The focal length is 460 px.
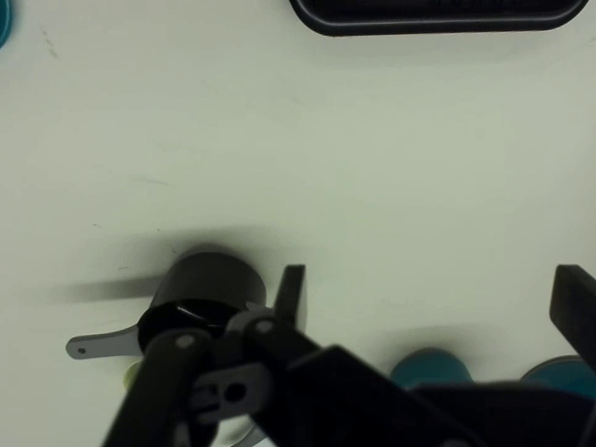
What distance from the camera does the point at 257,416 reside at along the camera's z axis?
118 millimetres

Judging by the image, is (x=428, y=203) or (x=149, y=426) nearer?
(x=149, y=426)

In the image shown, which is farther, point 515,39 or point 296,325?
point 515,39

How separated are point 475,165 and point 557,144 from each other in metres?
0.084

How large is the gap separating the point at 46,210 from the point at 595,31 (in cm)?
53.2

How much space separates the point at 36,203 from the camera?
1.493 feet

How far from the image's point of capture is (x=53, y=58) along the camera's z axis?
39.1cm

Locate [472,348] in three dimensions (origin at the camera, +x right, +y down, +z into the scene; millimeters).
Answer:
(226, 162, 572)

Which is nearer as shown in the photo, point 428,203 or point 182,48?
point 182,48

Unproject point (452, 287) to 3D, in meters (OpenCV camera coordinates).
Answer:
(0.181, 0.075, 0.521)

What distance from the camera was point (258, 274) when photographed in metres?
0.487

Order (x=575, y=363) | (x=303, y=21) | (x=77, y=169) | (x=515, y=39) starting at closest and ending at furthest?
(x=303, y=21), (x=515, y=39), (x=77, y=169), (x=575, y=363)

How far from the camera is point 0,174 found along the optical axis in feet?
1.444

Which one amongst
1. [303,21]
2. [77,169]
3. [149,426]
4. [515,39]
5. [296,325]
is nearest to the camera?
[149,426]

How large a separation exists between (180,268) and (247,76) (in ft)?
0.638

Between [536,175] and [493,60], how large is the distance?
0.132 metres

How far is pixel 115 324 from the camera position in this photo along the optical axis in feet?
1.747

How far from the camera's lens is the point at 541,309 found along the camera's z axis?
1.786 feet

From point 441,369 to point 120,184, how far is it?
0.413 meters

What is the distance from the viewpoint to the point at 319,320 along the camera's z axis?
1.765ft

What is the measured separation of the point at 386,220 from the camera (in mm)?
473

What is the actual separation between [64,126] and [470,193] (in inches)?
15.28

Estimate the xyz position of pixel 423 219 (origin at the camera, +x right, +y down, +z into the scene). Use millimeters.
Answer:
(133, -4, 474)
